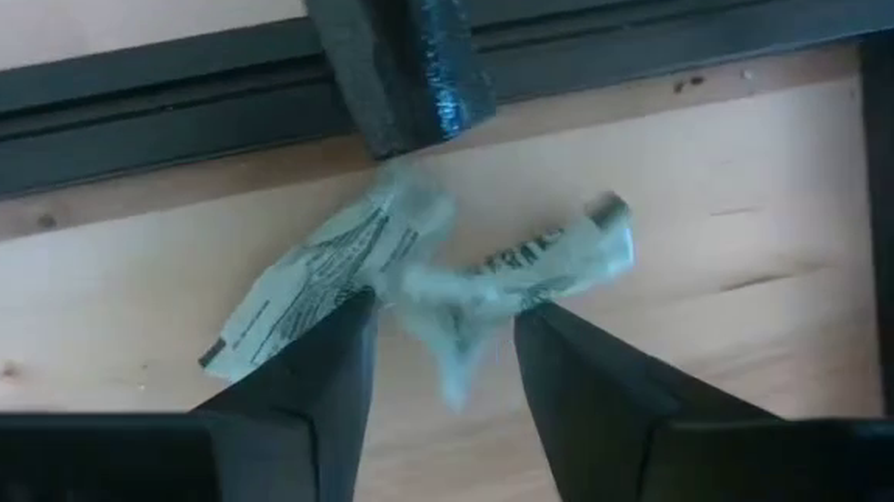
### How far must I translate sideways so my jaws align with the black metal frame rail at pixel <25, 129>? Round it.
left 8 centimeters

